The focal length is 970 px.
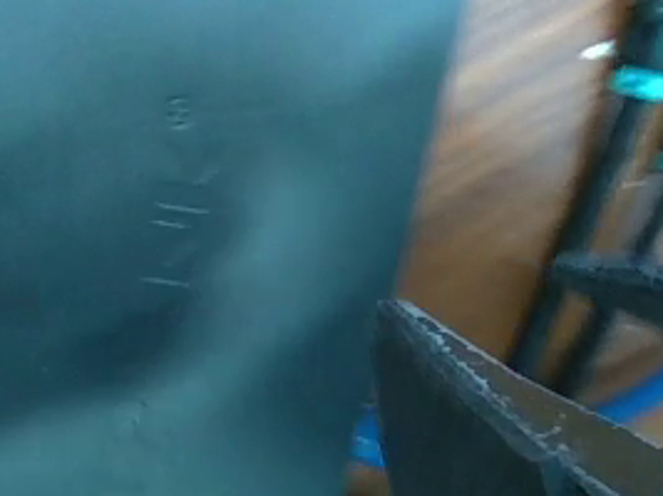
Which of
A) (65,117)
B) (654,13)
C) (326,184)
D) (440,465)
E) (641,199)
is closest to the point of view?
(440,465)

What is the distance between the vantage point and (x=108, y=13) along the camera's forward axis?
16.3 centimetres

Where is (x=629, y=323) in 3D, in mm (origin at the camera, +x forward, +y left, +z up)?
(268, -76, -19)

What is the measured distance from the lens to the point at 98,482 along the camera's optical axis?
0.612ft

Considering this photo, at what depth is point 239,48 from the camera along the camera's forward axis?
17.5 centimetres

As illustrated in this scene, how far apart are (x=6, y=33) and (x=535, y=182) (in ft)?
0.447

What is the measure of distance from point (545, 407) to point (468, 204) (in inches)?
5.31

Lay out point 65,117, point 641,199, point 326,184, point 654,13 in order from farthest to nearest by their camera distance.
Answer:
1. point 641,199
2. point 654,13
3. point 326,184
4. point 65,117

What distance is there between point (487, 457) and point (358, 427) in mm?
111

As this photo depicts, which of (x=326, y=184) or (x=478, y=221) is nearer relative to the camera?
(x=326, y=184)

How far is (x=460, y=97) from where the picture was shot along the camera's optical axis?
0.746ft

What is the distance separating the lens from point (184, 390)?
189 mm

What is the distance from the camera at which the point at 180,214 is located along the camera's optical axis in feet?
0.586

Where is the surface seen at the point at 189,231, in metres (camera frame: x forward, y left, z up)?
(0.181, 0.027, 0.003)

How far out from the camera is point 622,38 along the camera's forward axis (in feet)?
0.794

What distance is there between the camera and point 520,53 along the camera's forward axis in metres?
0.231

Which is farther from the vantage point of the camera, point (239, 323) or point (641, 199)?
point (641, 199)

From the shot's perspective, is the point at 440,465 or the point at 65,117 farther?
the point at 65,117

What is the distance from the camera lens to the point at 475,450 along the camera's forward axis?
10.4 centimetres

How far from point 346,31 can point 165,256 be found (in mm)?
55

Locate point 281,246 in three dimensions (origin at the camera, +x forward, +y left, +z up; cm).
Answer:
(19.0, 1.0, 0.0)
